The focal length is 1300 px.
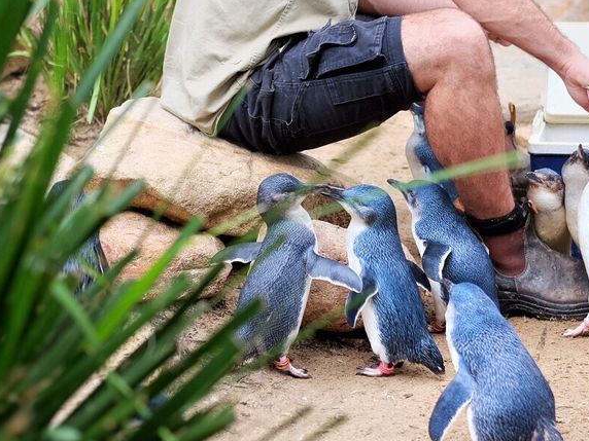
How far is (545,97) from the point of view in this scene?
4.41 metres

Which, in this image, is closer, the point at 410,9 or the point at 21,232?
the point at 21,232

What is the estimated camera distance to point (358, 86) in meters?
3.68

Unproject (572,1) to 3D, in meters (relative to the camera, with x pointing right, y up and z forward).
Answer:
(1.34, 1.06, 6.33)

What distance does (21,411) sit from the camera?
3.90ft

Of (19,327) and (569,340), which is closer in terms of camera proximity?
(19,327)

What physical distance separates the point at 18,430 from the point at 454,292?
191cm

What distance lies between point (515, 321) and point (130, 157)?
118cm

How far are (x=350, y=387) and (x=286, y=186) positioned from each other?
0.53m

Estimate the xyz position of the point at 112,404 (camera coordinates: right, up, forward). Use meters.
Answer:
(-0.21, -0.22, 1.51)

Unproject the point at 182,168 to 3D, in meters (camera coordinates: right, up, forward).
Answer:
(-0.31, 0.14, 3.57)

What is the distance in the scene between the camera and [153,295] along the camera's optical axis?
3185 mm

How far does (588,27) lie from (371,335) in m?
1.55

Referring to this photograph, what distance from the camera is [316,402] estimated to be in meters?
3.03

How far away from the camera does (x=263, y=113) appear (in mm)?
3743

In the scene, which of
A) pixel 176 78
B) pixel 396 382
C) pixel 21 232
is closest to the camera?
pixel 21 232

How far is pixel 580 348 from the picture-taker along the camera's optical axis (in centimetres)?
344

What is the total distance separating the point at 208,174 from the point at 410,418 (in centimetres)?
105

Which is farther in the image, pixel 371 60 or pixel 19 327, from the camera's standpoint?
pixel 371 60

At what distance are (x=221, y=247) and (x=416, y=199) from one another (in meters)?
0.55

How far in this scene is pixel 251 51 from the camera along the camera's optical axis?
377 cm

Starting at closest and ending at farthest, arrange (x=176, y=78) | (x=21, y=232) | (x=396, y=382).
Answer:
(x=21, y=232)
(x=396, y=382)
(x=176, y=78)

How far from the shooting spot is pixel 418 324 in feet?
10.4
